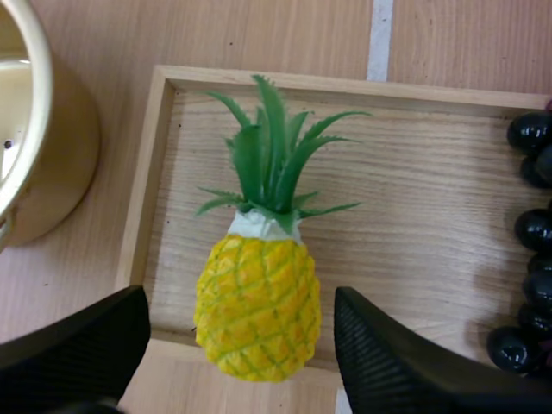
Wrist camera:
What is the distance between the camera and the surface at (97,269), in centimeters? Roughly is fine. around 21 cm
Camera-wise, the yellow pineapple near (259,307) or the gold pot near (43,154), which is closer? the yellow pineapple
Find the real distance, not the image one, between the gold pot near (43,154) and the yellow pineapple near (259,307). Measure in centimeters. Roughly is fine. around 13 cm
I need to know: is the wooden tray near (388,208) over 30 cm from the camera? nope
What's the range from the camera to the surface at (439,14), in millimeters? around 203 mm
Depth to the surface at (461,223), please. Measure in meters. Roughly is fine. around 0.18 m
